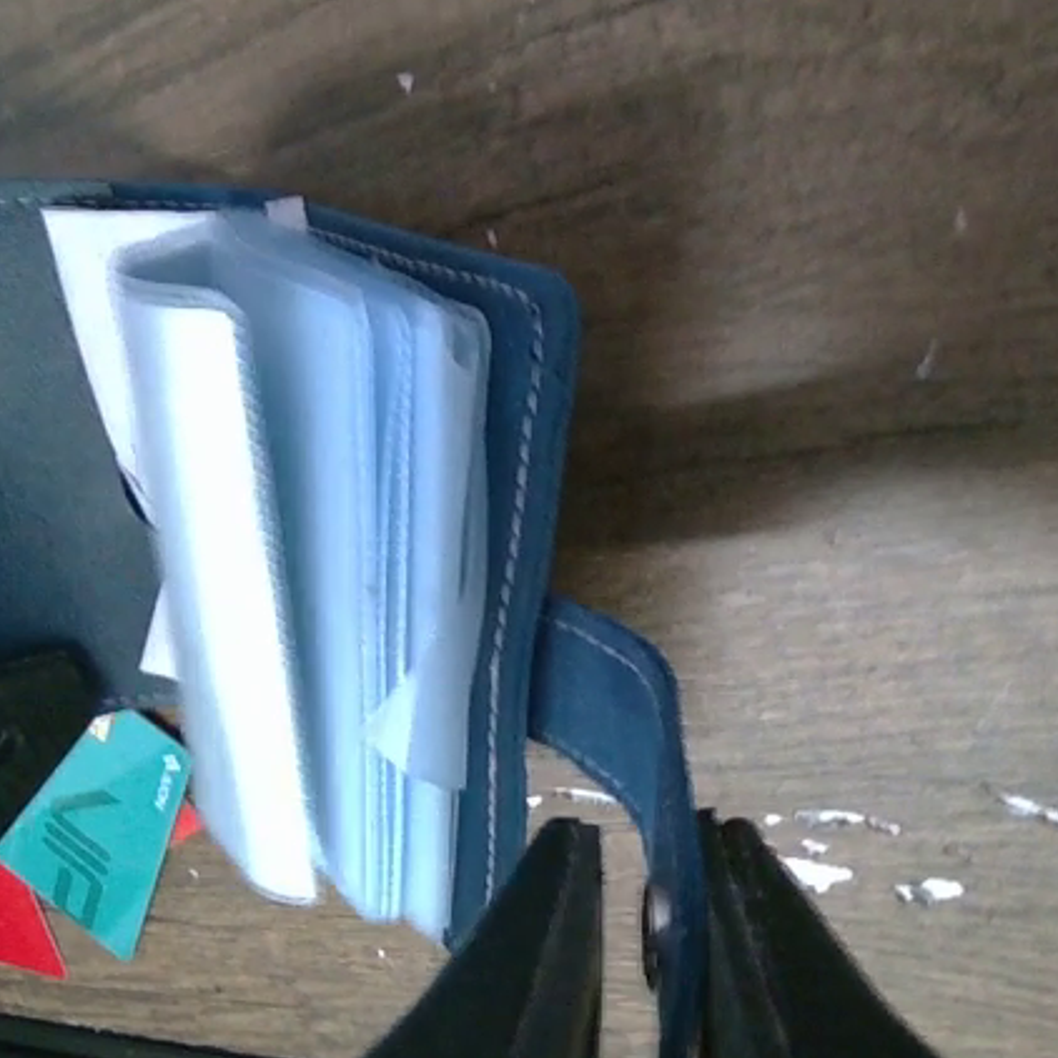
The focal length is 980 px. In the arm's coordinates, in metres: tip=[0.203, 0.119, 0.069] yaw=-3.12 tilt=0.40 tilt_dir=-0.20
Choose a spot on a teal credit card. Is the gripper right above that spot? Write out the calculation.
Teal credit card: at (89, 843)
Going straight down, the gripper lands at: (800, 628)
Gap right in the picture ≈ -0.172 m
Gap up in the picture ≈ -0.091 m
Picture right, in the arm's axes = (cos(yaw), sin(yaw)) = (cos(-3.12), sin(-3.12)) = (-1.000, -0.022)
Picture up, in the arm's axes = (-sin(yaw), cos(yaw)) = (0.022, -1.000)
Move = gap right × picture right + gap up × picture up = -0.172 × (-1.000, -0.022) + (-0.091) × (0.022, -1.000) = (0.170, 0.095) m
Target = tip + move = (0.203, 0.119) + (0.170, 0.095) = (0.373, 0.214) m
Distance to move = √(0.170² + 0.095²) = 0.195 m
Lined up (within 0.02 m)? 0.195 ≥ 0.02, so no
